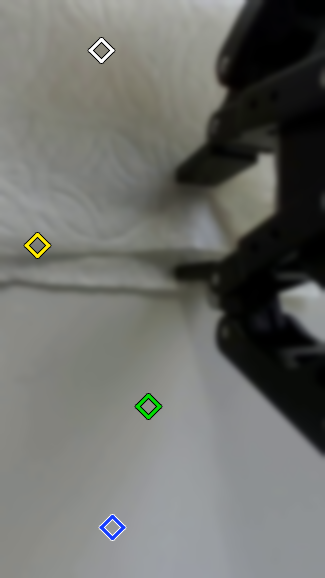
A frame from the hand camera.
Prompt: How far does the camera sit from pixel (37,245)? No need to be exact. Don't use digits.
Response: one hundred forty-five millimetres

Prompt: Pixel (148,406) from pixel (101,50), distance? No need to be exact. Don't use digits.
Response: one hundred sixty-four millimetres

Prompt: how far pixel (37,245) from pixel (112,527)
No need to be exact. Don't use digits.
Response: one hundred twenty-four millimetres

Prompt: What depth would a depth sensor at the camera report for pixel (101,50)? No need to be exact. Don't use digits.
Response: one hundred sixty millimetres

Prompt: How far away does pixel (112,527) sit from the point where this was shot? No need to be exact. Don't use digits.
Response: one hundred fifty millimetres

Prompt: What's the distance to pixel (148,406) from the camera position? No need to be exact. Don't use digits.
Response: one hundred fifty-nine millimetres

